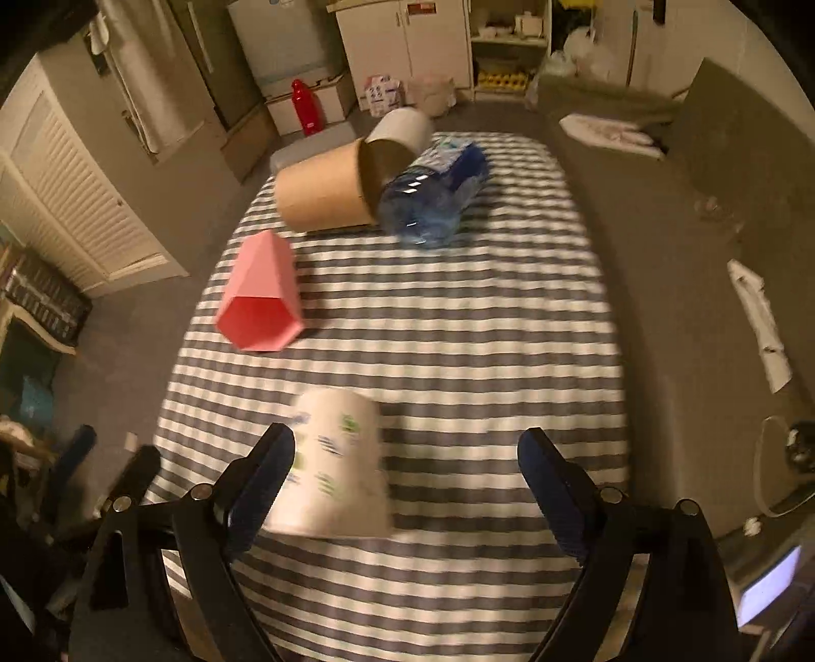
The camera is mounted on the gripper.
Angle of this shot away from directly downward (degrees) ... 31
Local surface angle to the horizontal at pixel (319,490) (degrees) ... 15
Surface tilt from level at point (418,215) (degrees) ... 88
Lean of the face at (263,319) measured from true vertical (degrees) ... 1
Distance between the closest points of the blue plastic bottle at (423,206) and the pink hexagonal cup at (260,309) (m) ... 0.080
